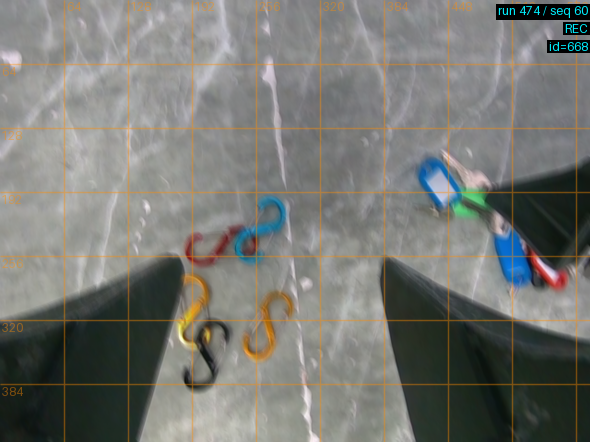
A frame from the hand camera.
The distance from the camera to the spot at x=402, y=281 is 12cm.
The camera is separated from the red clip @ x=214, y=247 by 26cm.
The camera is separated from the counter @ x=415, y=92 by 30cm.
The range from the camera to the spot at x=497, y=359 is 7cm.
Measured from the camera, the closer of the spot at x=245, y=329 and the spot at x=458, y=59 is the spot at x=245, y=329.
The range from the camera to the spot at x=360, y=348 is 28cm.
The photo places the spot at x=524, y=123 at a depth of 32cm.
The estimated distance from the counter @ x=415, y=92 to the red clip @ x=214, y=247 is 21cm.
